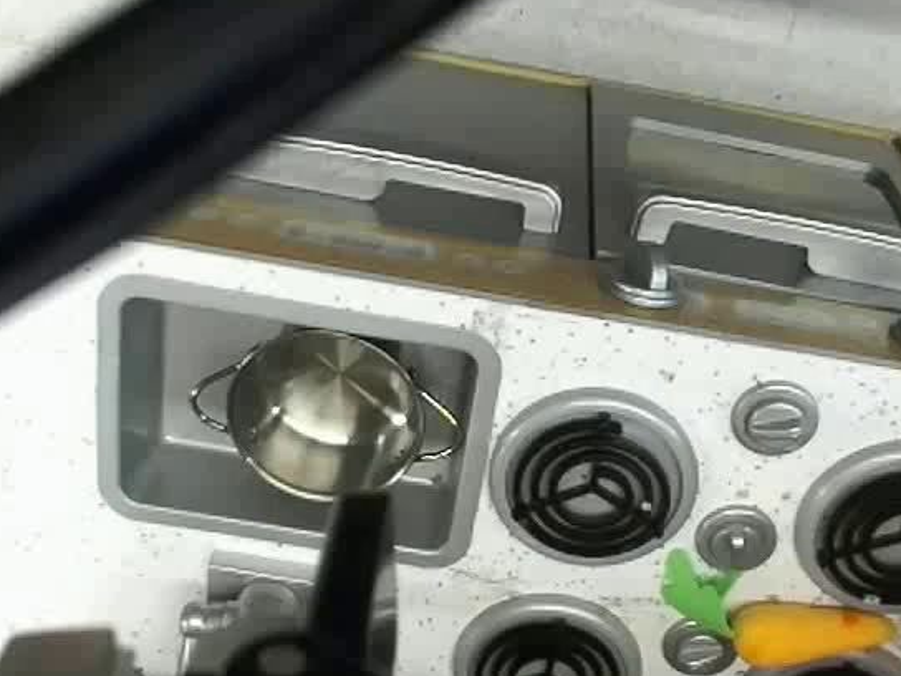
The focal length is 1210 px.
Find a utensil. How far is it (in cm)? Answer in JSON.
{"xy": [323, 403], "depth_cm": 77.7}
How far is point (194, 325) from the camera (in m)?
0.812
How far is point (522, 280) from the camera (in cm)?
76.8
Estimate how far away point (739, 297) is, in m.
0.799
